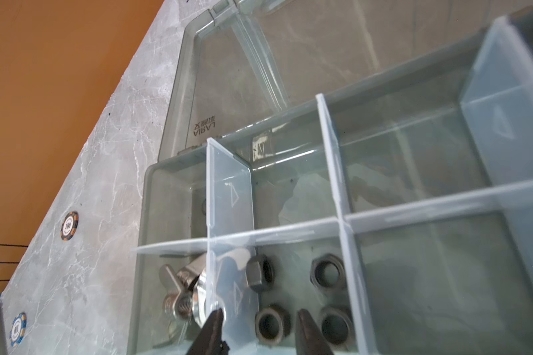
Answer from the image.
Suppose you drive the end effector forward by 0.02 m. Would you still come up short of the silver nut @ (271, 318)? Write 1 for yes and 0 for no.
1
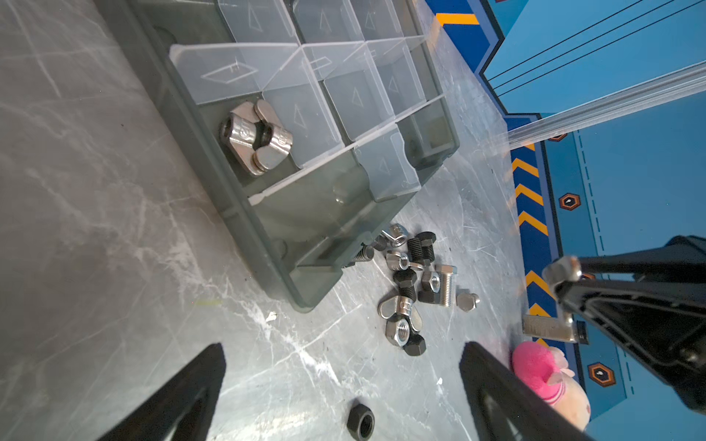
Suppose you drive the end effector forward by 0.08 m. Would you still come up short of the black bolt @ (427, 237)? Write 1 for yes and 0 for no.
1
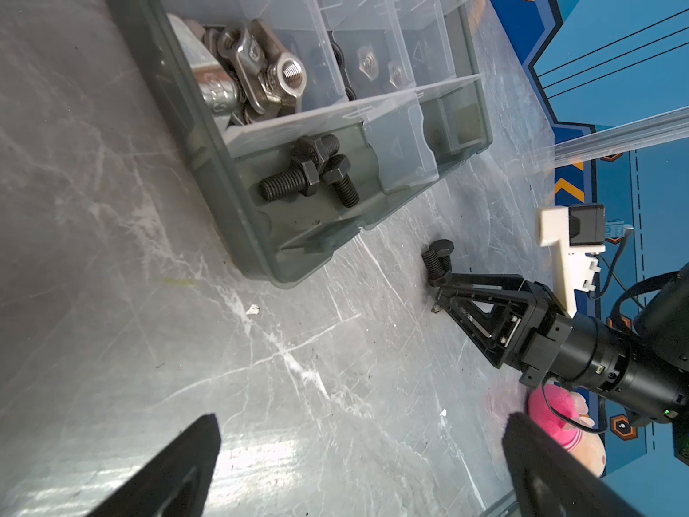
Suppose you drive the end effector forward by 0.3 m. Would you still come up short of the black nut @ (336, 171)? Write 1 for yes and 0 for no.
0
